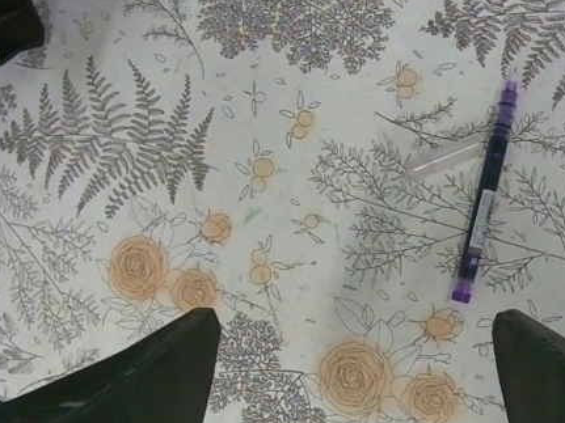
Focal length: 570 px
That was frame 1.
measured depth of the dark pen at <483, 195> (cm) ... 27.5
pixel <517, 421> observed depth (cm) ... 12.1
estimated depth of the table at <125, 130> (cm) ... 36.9
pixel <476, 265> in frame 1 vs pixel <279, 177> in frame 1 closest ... pixel <476, 265> in frame 1
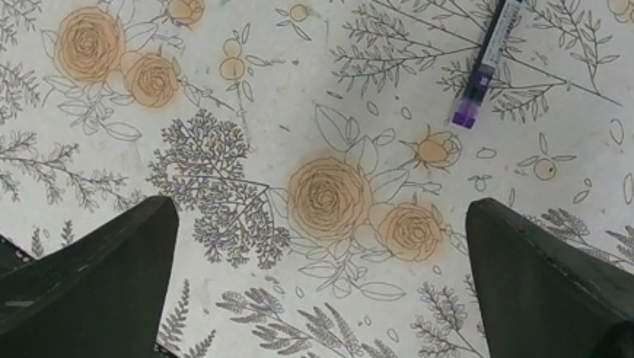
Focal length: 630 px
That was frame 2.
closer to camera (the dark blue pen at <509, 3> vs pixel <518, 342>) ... pixel <518, 342>
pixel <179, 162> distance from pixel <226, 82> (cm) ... 4.6
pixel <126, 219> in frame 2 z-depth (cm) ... 12.9
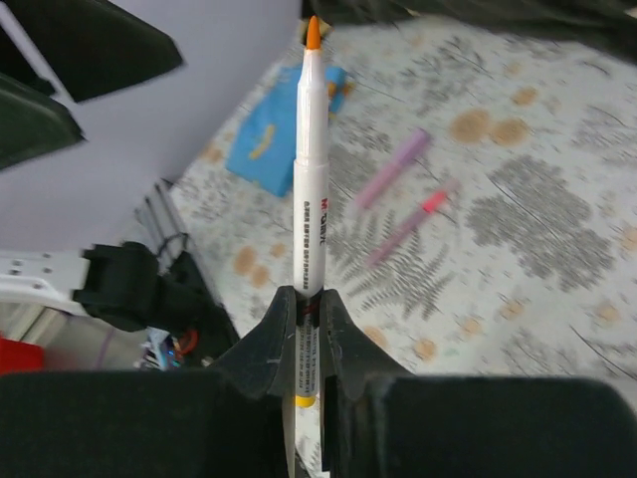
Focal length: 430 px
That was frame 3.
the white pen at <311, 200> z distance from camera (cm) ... 12.0
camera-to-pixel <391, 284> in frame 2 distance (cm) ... 29.3
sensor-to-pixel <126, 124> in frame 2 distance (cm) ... 31.8
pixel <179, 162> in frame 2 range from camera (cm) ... 31.3
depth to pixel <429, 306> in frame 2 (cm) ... 28.9
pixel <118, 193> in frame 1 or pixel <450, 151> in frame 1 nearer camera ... pixel <450, 151> in frame 1
